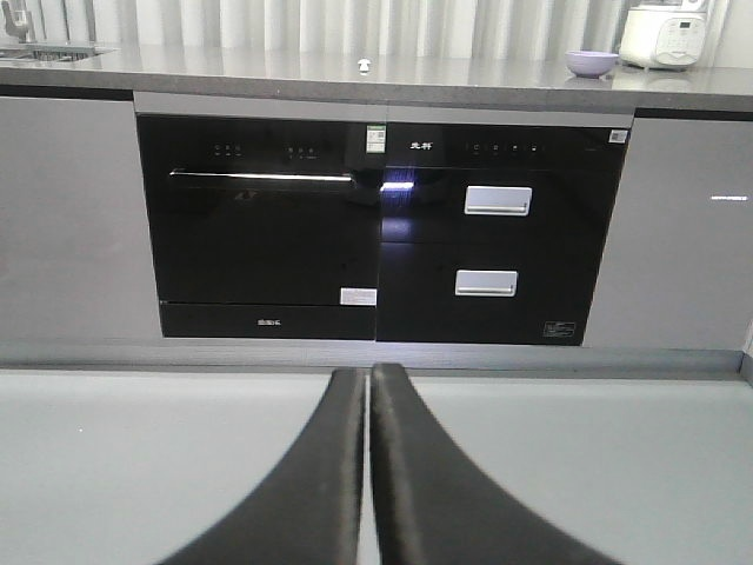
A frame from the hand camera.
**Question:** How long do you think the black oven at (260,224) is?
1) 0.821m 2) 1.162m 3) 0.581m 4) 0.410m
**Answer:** 2

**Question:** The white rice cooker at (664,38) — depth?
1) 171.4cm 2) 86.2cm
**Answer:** 1

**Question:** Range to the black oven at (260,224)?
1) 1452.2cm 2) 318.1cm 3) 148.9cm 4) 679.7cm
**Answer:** 3

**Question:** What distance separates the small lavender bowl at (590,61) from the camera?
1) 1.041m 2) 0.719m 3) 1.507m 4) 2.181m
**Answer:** 3

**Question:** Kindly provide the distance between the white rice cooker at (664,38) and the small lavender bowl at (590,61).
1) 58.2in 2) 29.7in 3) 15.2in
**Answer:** 3

